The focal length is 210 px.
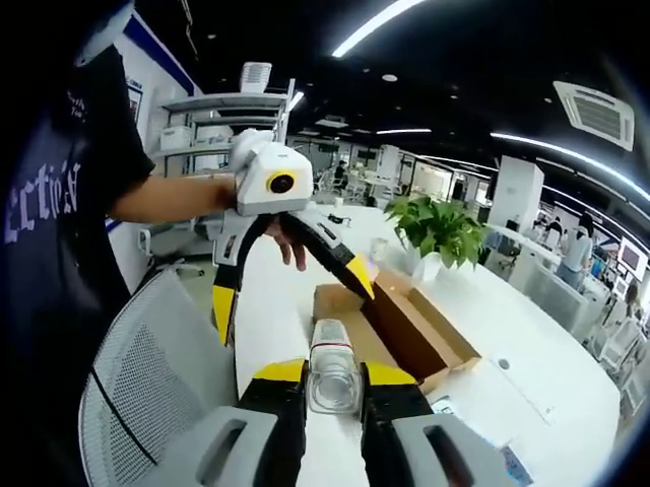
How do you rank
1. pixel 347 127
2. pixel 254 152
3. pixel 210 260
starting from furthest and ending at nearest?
1. pixel 347 127
2. pixel 210 260
3. pixel 254 152

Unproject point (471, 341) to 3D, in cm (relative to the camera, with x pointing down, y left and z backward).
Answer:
(22.0, -37.4, -47.5)

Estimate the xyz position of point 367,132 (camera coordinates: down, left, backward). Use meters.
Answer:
(-4.100, -0.997, -5.861)

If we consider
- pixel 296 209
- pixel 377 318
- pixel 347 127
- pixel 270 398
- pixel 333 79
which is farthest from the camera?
pixel 347 127

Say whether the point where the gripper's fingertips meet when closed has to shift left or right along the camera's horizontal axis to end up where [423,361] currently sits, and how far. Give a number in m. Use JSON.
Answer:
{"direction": "right", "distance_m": 0.154}

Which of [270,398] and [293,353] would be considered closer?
[270,398]

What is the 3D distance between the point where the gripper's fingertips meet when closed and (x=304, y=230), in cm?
14.7

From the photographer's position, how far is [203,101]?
1380 millimetres

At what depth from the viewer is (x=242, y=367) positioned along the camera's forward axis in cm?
34.1

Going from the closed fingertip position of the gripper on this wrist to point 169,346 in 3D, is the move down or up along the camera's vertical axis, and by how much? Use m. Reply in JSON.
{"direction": "down", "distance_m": 0.063}

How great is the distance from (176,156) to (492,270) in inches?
216.08

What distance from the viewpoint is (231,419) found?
49 millimetres

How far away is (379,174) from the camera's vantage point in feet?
20.70

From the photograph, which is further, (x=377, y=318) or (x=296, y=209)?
(x=377, y=318)

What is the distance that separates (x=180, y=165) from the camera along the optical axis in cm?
216.9

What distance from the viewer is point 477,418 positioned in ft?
0.86

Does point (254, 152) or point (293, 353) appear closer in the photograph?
point (254, 152)

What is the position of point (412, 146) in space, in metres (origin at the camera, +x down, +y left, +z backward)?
(-3.572, -2.393, -5.658)

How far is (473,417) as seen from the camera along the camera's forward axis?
0.27m

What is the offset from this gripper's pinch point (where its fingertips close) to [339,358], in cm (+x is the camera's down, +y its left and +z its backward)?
(-0.2, 0.9, 1.8)

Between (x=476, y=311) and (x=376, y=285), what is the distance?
0.41 meters

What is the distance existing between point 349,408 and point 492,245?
4.90 meters

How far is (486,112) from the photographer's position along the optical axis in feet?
7.55

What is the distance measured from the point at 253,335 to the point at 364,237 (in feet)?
2.65

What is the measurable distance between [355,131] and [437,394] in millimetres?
7129

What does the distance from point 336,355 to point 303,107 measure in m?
5.84

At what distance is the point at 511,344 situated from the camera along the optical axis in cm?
45.4
